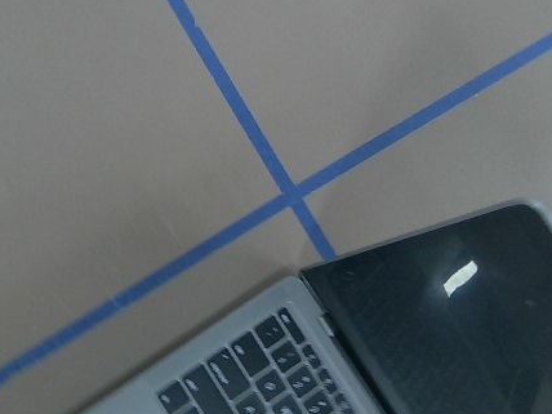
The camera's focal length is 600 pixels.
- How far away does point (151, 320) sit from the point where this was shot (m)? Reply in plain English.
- The photo places point (151, 320) at a depth of 0.402 m.
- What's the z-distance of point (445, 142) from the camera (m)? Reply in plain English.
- The distance from the camera to point (445, 142) is 0.418 m.
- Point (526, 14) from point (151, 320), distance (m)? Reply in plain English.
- The actual distance between point (526, 14) and point (151, 320) is close to 0.340 m.
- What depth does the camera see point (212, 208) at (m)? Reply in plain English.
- Point (212, 208) has a depth from the camera of 0.407 m.
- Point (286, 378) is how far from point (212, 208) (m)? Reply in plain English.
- The estimated distance from point (286, 378) to point (212, 208) is 0.124 m.
